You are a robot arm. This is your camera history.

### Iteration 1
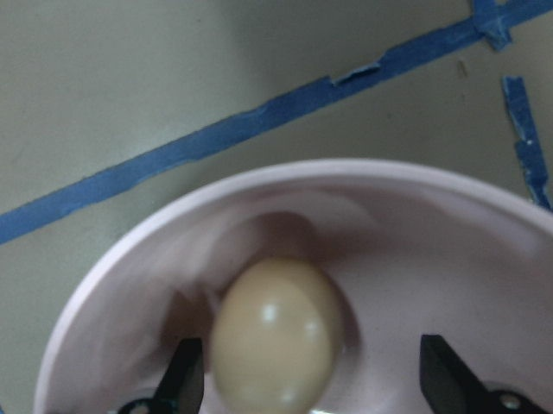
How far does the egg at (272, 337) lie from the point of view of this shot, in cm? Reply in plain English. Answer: Depth: 14.4 cm.

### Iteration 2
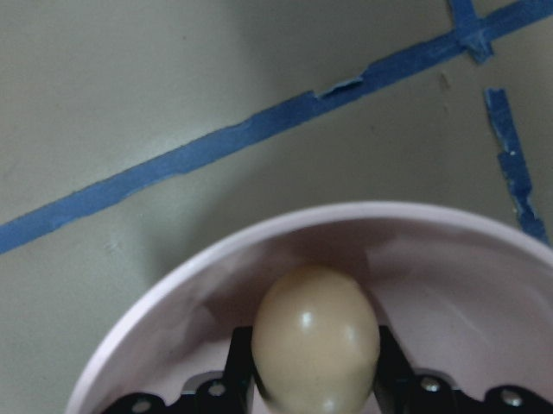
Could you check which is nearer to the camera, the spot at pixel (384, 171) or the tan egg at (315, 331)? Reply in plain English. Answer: That's the tan egg at (315, 331).
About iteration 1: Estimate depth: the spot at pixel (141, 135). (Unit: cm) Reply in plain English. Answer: Around 14.5 cm.

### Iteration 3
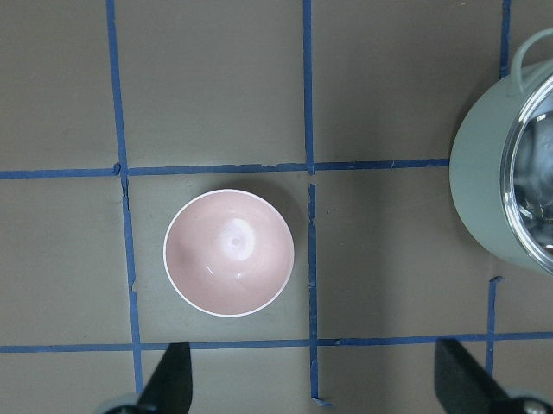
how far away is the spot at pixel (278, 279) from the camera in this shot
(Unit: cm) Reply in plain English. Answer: It's 49.3 cm away.
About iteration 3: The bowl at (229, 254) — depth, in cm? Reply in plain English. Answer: Depth: 52.1 cm.
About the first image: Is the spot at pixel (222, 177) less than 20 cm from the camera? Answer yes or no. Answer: yes
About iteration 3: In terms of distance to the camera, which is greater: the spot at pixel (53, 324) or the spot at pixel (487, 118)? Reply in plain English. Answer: The spot at pixel (53, 324) is deeper.
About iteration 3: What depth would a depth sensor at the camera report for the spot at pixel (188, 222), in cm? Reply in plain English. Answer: I'd say 49.0 cm.
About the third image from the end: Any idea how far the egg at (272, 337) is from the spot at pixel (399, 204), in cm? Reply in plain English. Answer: Roughly 6.9 cm in a straight line.
